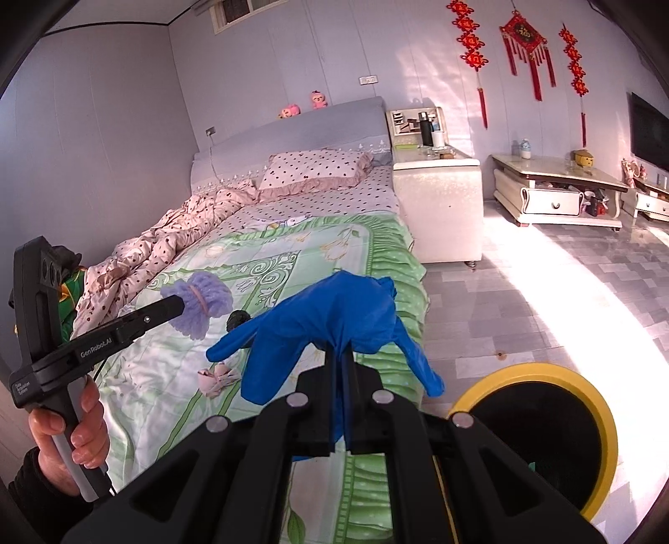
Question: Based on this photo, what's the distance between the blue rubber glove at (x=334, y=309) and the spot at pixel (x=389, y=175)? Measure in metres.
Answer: 1.6

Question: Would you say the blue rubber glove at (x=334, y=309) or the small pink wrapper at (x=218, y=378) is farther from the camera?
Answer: small pink wrapper

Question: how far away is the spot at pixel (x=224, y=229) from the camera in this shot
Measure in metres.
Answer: 1.4

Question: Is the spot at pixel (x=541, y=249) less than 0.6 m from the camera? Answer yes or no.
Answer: no

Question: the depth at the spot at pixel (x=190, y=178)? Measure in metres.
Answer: 2.3

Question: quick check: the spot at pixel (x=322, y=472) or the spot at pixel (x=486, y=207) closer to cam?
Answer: spot at pixel (x=322, y=472)

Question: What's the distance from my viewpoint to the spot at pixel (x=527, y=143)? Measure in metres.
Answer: 1.5

